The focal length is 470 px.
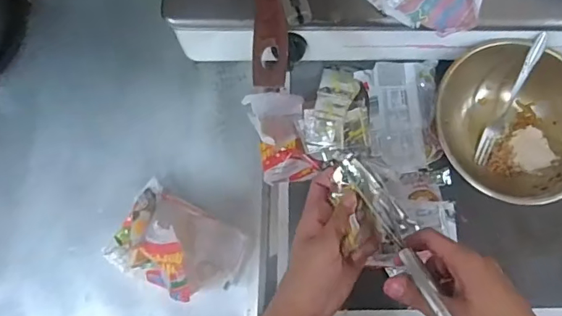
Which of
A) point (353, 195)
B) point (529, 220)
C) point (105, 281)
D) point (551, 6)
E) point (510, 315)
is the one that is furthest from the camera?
point (105, 281)

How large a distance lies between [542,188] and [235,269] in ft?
1.22

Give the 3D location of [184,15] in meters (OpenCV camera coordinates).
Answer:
(-0.110, -0.167, 0.546)

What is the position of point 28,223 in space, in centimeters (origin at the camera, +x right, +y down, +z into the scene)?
(-31.2, 7.8, 65.0)

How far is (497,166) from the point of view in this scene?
0.57 metres

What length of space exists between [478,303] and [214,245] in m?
0.33

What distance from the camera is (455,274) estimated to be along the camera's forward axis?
1.330ft

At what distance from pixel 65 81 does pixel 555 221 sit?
666 millimetres

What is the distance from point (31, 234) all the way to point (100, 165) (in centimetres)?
11.3

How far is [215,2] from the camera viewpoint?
0.55 metres

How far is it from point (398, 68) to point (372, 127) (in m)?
0.08

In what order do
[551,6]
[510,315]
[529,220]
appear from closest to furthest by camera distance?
[510,315] < [551,6] < [529,220]

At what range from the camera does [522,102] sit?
581 millimetres

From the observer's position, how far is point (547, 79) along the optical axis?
54.9 centimetres

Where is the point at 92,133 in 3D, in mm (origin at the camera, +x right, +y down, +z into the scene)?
(-245, -36, 659)

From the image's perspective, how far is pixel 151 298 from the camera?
0.61m

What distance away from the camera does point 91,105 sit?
66.5cm

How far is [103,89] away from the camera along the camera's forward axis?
0.67m

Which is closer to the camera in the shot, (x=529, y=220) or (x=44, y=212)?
(x=529, y=220)

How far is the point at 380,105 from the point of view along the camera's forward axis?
56.3 cm

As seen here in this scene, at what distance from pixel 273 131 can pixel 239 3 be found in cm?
15.9

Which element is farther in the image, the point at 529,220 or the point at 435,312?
the point at 529,220

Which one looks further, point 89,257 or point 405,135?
point 89,257
